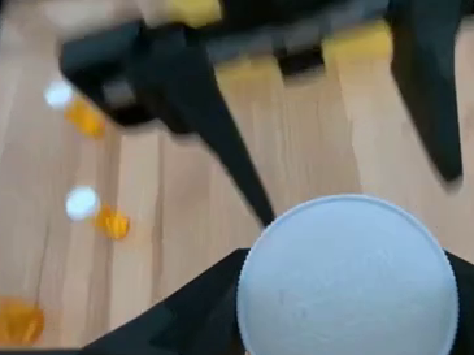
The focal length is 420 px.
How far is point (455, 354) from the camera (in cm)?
8.6
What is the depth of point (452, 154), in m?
0.148
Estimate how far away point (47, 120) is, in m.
0.466
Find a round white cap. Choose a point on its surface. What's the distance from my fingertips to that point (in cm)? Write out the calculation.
Where the fingertips would meet: pixel (335, 262), depth ≈ 10.9 cm
Round white cap: pixel (82, 198), depth ≈ 34.2 cm
Forward = object depth − fingertip depth = 34.2 − 10.9 = 23.3 cm
Right of the fingertips ≈ -18.4 cm
Down from the fingertips ≈ -1.2 cm
Total distance = √(forward² + right² + down²) = √(23.3² + (-18.4)² + (-1.2)²) = 29.7 cm
